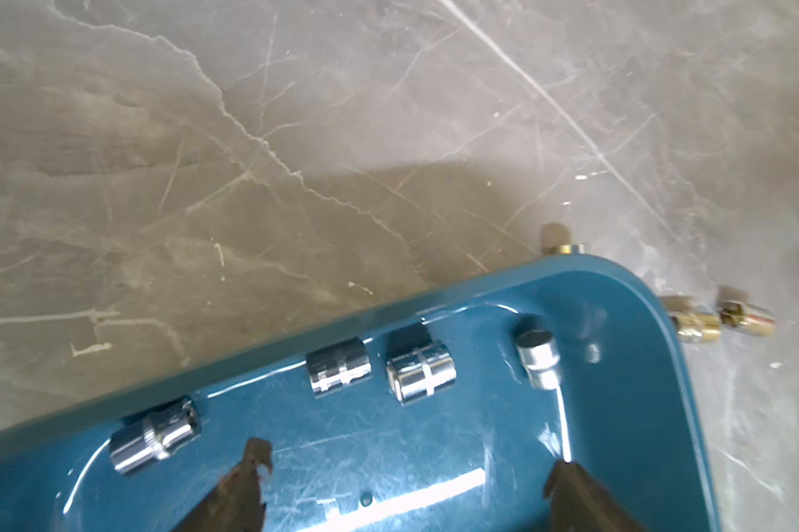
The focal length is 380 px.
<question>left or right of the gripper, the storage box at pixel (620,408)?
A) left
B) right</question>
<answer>B</answer>
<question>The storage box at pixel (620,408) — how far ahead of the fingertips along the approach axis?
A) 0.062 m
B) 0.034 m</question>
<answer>A</answer>
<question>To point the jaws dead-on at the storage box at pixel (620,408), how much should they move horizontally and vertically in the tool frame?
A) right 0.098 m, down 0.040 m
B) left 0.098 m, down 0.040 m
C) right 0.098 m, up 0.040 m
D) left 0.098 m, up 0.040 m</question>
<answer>A</answer>
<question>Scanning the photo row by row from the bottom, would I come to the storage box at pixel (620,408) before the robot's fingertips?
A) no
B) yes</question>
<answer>A</answer>
